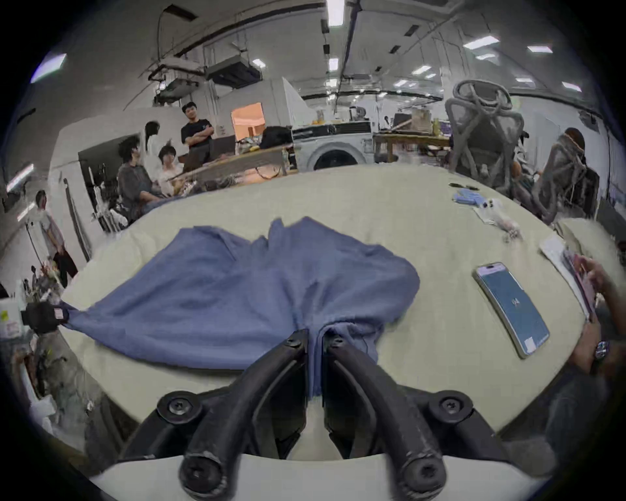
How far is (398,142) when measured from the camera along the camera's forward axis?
1.12 m

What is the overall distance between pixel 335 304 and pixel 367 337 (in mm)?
42

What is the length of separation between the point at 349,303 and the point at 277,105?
6.64 meters

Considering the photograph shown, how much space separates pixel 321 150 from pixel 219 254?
1.22m

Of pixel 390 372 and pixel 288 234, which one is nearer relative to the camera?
pixel 390 372

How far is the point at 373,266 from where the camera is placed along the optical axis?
208 millimetres

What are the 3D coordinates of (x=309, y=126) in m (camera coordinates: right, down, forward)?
(-0.024, -0.907, 1.157)

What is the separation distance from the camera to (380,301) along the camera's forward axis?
16.4 cm

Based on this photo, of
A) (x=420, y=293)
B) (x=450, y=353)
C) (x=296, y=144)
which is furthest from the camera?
(x=296, y=144)

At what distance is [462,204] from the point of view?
0.39 m

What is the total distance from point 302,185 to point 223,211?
325 mm

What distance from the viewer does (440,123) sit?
1.17 metres

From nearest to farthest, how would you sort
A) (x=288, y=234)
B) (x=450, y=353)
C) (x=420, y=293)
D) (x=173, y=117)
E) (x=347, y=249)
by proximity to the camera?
(x=450, y=353), (x=420, y=293), (x=347, y=249), (x=288, y=234), (x=173, y=117)

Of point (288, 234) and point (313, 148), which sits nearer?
point (288, 234)

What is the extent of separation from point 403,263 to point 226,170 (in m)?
1.42

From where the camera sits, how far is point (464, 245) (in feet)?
0.84

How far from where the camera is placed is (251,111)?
481.4cm

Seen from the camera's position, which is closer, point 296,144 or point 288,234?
point 288,234

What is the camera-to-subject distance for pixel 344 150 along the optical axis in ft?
4.02

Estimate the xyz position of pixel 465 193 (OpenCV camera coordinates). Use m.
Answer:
(0.486, -0.182, 0.441)

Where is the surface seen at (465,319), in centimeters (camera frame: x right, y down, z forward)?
(17.5, 7.8, 15.6)

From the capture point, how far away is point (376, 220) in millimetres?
370

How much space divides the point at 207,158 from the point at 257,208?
4.300 feet
